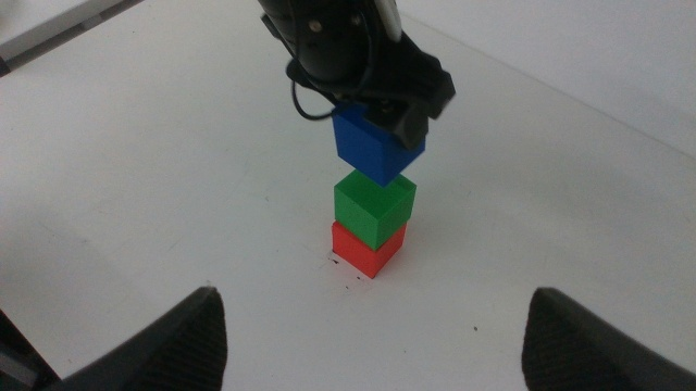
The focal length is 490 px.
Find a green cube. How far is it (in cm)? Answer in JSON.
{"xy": [373, 206], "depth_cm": 39.0}
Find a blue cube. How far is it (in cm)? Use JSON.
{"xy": [371, 148], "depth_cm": 34.2}
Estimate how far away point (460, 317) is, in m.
0.45
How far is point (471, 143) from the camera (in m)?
0.59
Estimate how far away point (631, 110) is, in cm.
58.3
